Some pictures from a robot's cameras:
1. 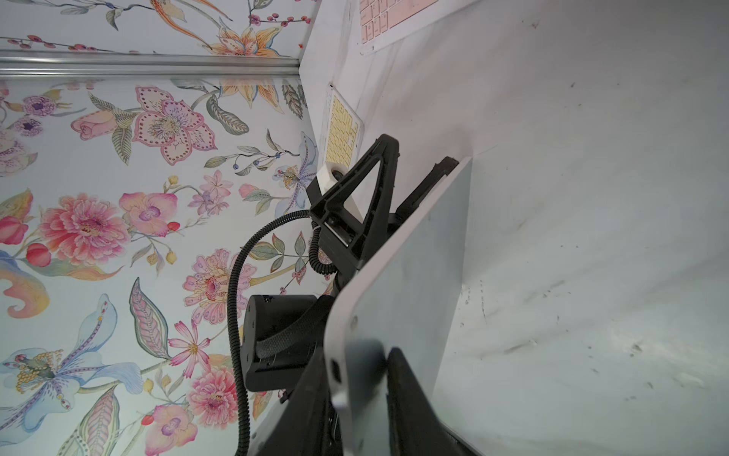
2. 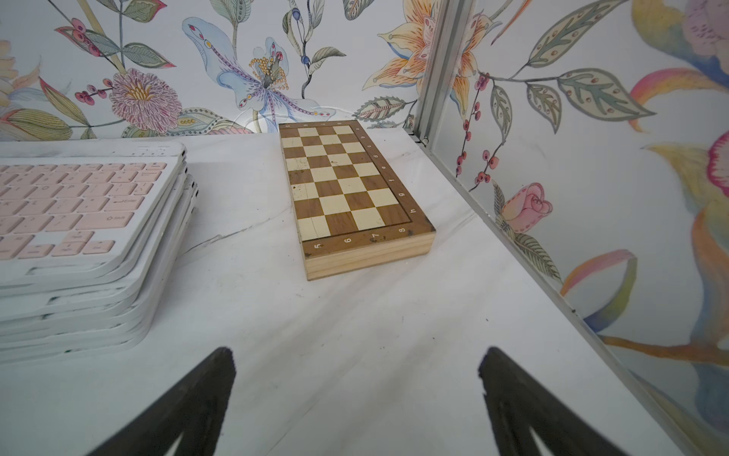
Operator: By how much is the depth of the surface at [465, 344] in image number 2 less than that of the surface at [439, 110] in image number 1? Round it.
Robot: 9 centimetres
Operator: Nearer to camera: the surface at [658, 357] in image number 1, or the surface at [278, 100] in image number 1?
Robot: the surface at [658, 357] in image number 1
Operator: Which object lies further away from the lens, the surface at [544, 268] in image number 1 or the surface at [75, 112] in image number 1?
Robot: the surface at [75, 112] in image number 1
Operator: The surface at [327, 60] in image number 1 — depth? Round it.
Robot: about 49 centimetres
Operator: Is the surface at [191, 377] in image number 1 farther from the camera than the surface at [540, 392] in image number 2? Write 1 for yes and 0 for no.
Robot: 1
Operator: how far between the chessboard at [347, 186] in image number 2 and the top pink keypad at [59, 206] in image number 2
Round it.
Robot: about 23 centimetres
